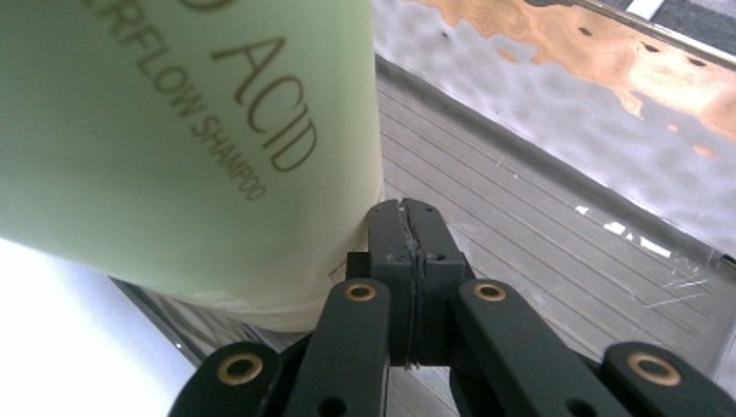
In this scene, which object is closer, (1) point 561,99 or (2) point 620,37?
(2) point 620,37

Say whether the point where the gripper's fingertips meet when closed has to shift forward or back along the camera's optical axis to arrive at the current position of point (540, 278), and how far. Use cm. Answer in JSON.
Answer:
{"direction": "forward", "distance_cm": 4.7}

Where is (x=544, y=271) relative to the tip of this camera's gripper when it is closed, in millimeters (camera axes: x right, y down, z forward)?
(67, 21, 48)

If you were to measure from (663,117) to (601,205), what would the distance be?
0.162 feet

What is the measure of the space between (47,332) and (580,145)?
0.811 feet

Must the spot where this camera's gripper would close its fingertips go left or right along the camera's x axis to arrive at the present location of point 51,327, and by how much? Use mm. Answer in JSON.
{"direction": "left", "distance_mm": 146}

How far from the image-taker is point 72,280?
0.560 ft

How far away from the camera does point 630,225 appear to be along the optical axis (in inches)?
6.55

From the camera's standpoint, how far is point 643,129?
0.464 ft

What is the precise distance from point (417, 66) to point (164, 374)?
0.612ft

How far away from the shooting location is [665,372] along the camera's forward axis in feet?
0.17

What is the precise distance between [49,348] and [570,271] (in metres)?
0.22

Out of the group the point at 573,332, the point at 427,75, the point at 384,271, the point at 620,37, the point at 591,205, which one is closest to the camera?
the point at 384,271

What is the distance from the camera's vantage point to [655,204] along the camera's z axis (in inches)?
6.43

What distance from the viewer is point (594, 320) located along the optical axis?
0.498ft

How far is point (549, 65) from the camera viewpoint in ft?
0.48

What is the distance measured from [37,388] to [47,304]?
0.112ft

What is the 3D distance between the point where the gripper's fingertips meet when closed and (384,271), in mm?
32

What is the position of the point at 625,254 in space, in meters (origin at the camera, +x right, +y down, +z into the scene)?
(0.111, 0.020, 0.162)

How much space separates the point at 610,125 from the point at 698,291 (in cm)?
7.8

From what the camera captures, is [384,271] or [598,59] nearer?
[384,271]

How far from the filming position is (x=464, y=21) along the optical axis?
0.16 meters

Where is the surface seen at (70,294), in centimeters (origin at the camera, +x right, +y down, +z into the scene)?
(-13.3, 3.9, 16.8)

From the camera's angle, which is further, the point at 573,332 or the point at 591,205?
the point at 591,205

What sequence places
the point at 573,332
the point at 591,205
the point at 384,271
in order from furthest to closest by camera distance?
the point at 591,205 → the point at 573,332 → the point at 384,271

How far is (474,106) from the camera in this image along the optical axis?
0.19 meters

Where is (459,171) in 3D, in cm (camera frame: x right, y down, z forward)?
(4.4, -1.8, 18.2)
